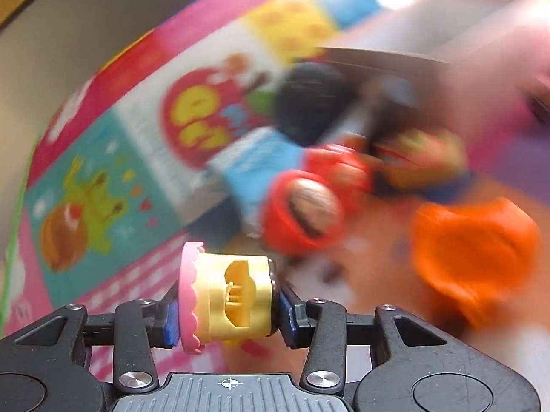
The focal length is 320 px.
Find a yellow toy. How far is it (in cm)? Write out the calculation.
Position in the image: (224, 293)
Endpoints: (178, 296), (272, 301)
Size in pixels = sqrt((272 - 178)^2 + (301 - 296)^2) = 94 px
Physical size: about 3.6 cm
Distance from the camera = focal length * physical size / size in pixels = 320 * 3.6 / 94 = 12.3 cm
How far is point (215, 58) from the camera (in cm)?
35.7
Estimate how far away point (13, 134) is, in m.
1.018
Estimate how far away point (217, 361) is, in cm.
17.8
